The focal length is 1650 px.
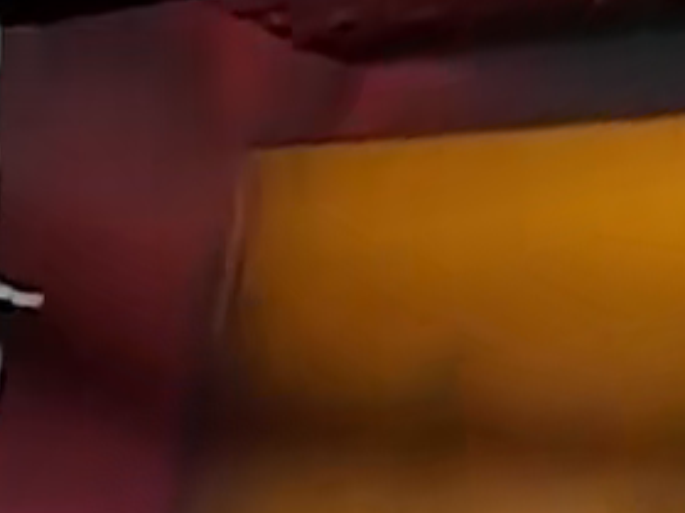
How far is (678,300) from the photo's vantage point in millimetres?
1391

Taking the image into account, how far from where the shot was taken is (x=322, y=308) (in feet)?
4.735

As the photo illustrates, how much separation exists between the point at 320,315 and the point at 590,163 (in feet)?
0.905

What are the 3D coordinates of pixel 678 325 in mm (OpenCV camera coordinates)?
(283, 58, 1408)

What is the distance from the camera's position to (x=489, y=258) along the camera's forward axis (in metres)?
1.396

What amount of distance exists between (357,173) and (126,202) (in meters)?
0.200

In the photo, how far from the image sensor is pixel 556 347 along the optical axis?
144.9cm

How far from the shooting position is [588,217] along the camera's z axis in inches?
53.39

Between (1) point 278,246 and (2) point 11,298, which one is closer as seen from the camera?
(2) point 11,298

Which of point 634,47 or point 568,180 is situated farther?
point 634,47

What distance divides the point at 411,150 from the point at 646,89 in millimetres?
292

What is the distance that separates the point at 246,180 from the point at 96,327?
0.181 metres

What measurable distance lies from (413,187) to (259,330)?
196 mm

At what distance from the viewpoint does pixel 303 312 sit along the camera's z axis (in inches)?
57.17

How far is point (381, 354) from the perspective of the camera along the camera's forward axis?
4.817 feet

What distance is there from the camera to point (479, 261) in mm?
1403

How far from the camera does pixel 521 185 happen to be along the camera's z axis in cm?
135.1

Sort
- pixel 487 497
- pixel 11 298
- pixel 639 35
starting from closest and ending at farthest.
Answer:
pixel 11 298 → pixel 487 497 → pixel 639 35

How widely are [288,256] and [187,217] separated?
94mm

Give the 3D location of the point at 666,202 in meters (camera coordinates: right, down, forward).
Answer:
(0.256, -0.042, 1.329)

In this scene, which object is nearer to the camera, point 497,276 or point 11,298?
point 11,298

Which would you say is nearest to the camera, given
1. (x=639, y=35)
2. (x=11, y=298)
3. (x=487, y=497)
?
(x=11, y=298)

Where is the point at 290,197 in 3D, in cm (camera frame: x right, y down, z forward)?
(-4.4, -5.0, 141.5)
